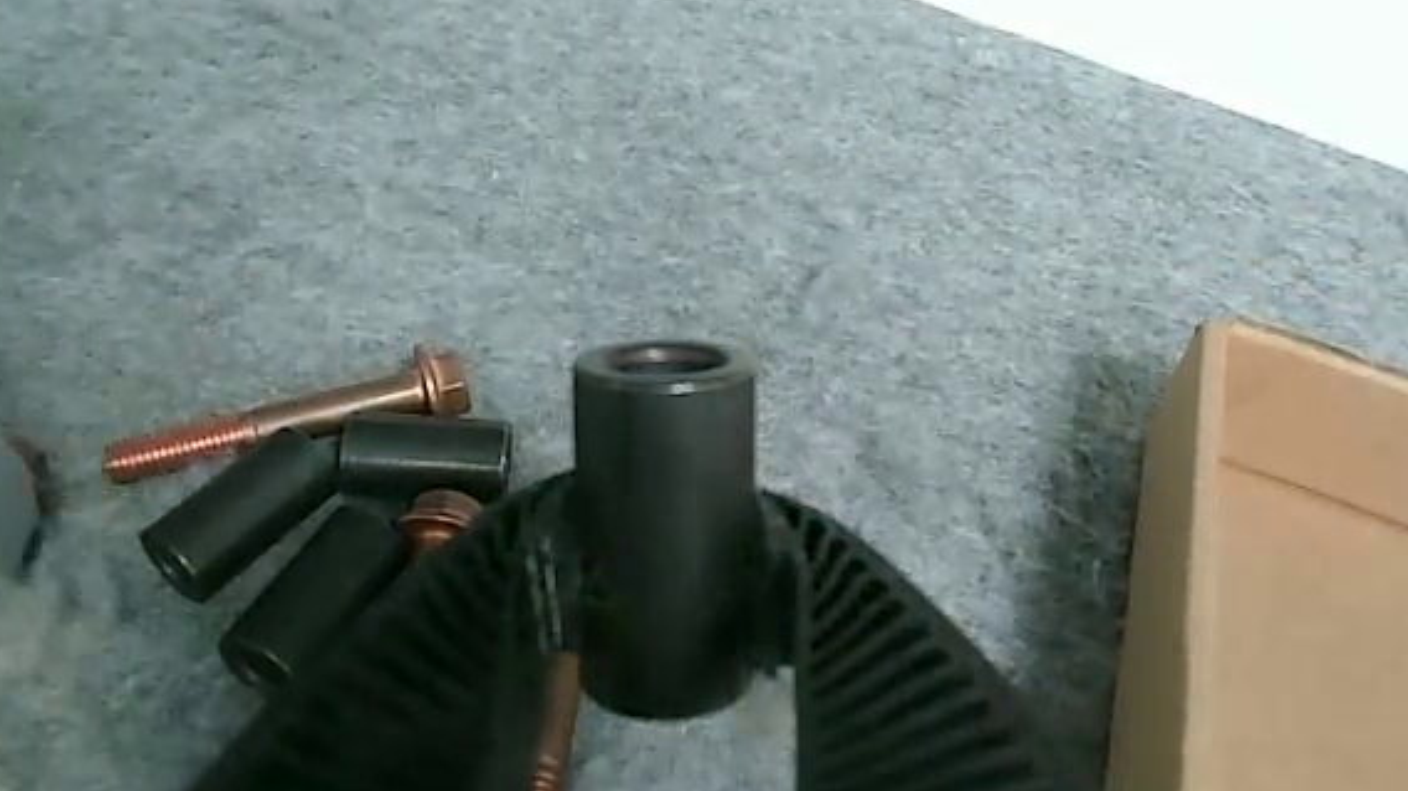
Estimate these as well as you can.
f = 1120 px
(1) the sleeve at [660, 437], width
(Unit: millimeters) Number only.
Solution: 19
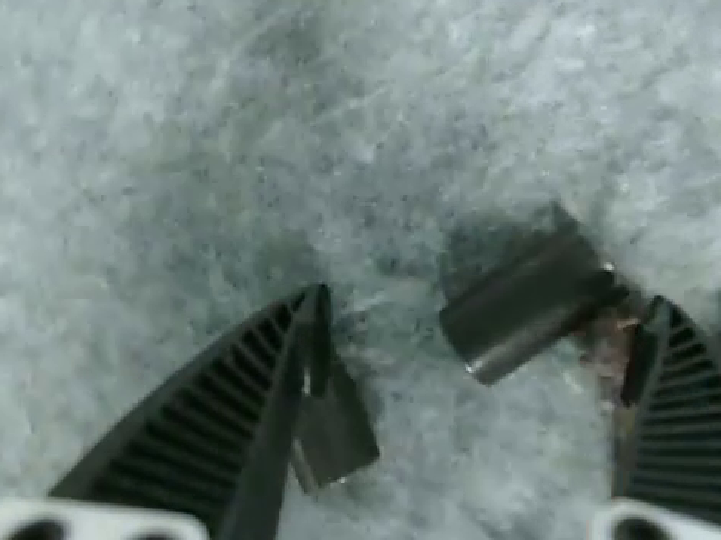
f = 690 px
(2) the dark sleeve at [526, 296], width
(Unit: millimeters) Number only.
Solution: 17
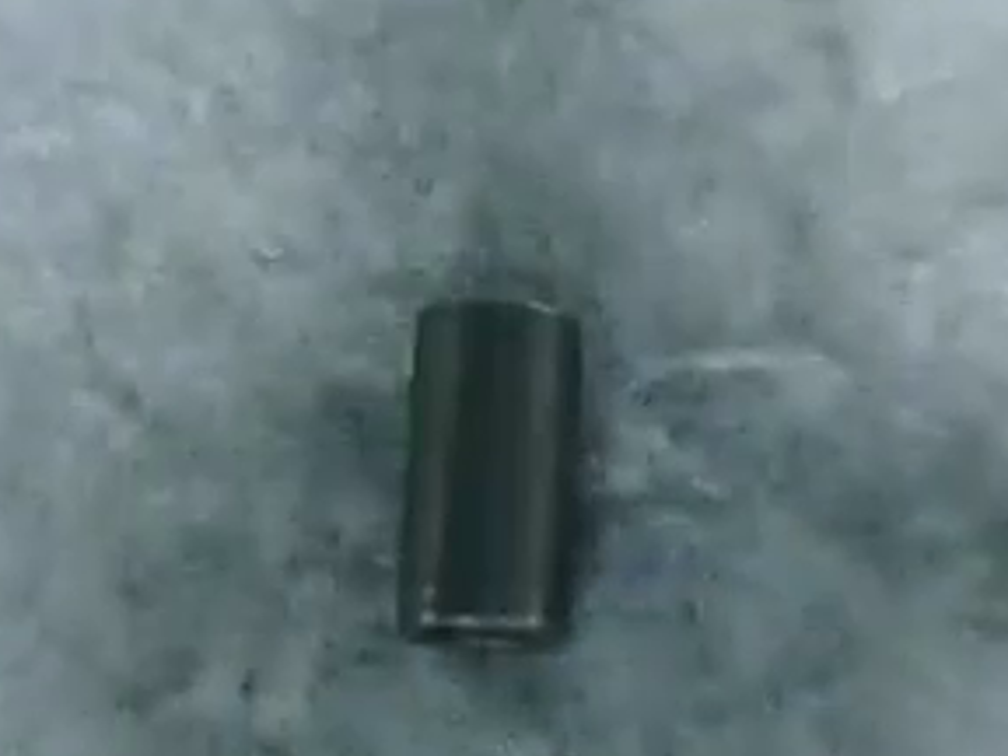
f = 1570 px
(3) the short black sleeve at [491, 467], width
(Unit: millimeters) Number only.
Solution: 18
